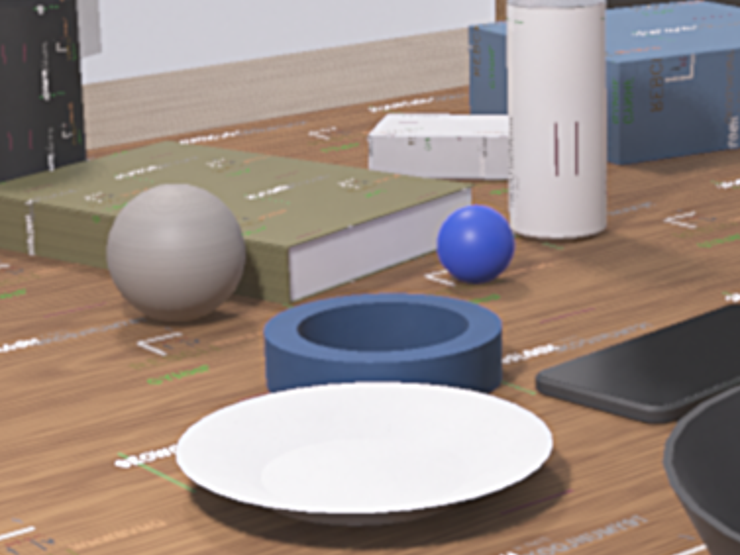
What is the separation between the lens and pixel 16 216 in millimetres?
1169

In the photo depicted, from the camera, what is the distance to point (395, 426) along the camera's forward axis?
2.809 feet

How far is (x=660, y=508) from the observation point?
0.782m

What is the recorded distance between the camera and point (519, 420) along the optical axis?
0.834 metres

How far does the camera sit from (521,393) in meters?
0.914

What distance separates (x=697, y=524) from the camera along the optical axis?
66.7cm

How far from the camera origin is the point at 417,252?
1.138 meters
